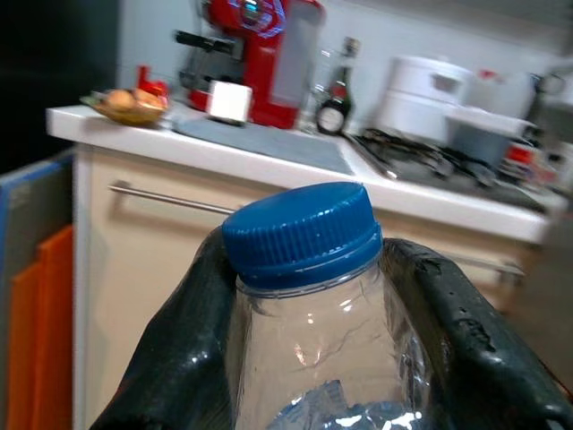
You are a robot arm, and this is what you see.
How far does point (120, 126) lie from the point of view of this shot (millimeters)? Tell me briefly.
Measured from the camera, point (120, 126) is 479 mm away.

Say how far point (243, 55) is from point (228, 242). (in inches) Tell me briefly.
Point (228, 242) lies at a distance from point (243, 55) of about 33.9 in.

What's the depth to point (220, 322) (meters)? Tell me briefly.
Along the camera's viewing axis, point (220, 322) is 0.061 m out.

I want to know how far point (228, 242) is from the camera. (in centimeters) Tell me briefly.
Point (228, 242) sits 7.1 cm from the camera.

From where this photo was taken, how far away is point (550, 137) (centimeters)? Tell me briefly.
Relative to the camera, point (550, 137) sits at a depth of 83.4 cm.

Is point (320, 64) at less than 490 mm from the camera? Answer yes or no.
no

